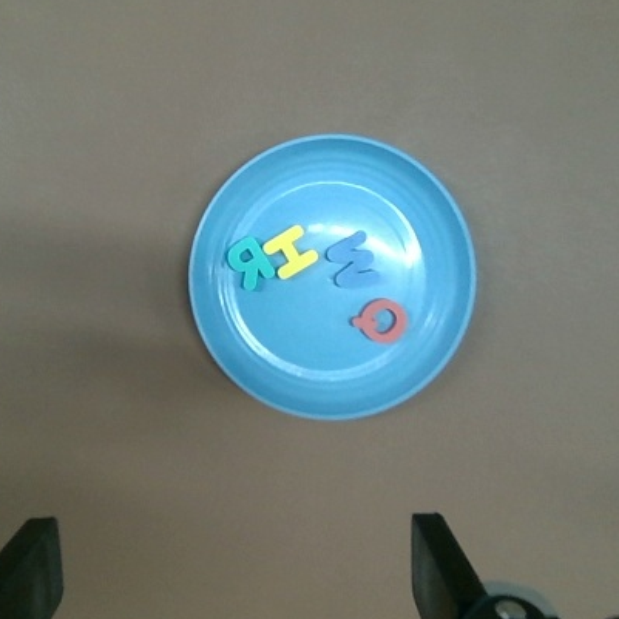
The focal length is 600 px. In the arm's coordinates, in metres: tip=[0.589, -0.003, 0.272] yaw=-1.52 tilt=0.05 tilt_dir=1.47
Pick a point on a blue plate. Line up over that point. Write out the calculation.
Blue plate: at (332, 275)
Spot straight below the gripper: (278, 347)
Gap right in the image ≈ 0.040 m
Gap up in the image ≈ 0.051 m
Image right, in the arm's axes = (cos(yaw), sin(yaw)) = (cos(-1.52), sin(-1.52)) = (0.051, -0.999)
Image up, in the arm's axes = (-sin(yaw), cos(yaw)) = (0.999, 0.051)
Move = gap right * image right + gap up * image up = 0.040 * (0.051, -0.999) + 0.051 * (0.999, 0.051) = (0.053, -0.037) m
Target = tip + move = (0.589, -0.003) + (0.053, -0.037) = (0.642, -0.040) m
Length of the move = sqrt(0.053^2 + (-0.037)^2) = 0.065 m
Already lined up (within 0.02 m)? 0.065 >= 0.02, so no
